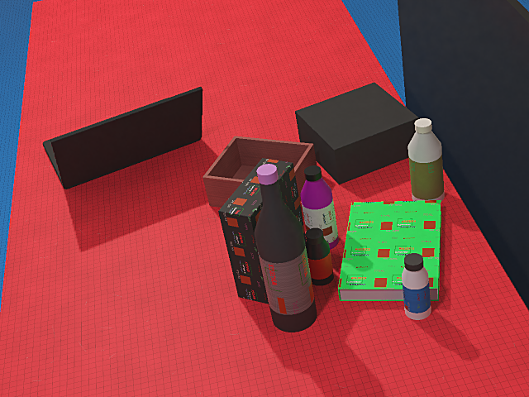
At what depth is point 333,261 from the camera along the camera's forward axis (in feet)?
5.433

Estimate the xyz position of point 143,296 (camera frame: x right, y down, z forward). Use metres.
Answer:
(-0.217, 0.176, 1.662)

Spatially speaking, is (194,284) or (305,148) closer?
(194,284)

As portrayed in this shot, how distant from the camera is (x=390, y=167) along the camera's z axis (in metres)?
1.863

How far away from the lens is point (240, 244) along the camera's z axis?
153.3 cm

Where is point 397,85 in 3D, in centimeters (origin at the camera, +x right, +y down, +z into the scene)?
(55.3, -47.0, 386.5)

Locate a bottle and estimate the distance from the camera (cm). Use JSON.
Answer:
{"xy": [426, 163], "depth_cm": 168.5}

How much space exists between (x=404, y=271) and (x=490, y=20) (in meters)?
0.968

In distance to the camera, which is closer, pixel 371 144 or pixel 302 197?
pixel 302 197

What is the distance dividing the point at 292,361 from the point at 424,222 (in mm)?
373

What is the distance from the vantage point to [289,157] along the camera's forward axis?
1.885m

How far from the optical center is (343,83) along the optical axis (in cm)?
216.6

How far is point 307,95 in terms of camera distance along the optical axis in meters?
2.149

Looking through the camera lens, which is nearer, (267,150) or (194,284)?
(194,284)

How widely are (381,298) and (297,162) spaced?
368 mm

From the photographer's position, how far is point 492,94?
2323mm

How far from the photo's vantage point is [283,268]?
144.7cm

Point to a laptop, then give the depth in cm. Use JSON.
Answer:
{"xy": [126, 139], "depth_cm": 192.1}

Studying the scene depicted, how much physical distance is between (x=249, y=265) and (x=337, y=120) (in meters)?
0.457
